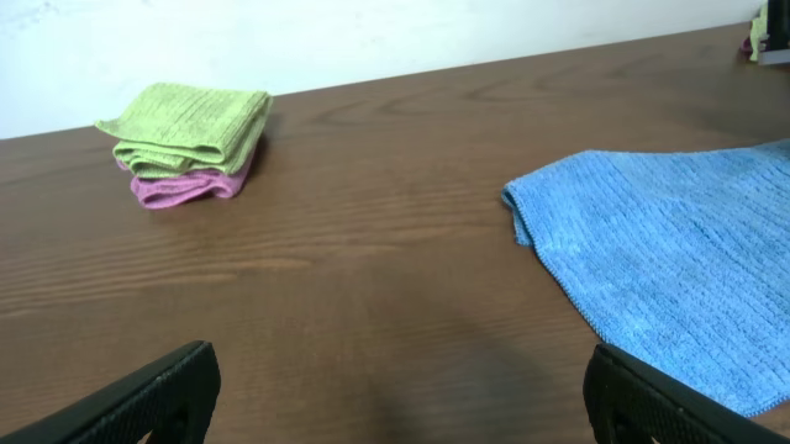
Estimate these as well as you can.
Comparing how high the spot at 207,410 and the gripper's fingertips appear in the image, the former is lower.
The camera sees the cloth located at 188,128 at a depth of 392 mm.
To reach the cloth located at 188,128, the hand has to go left.
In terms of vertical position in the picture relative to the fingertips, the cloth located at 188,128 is further up.
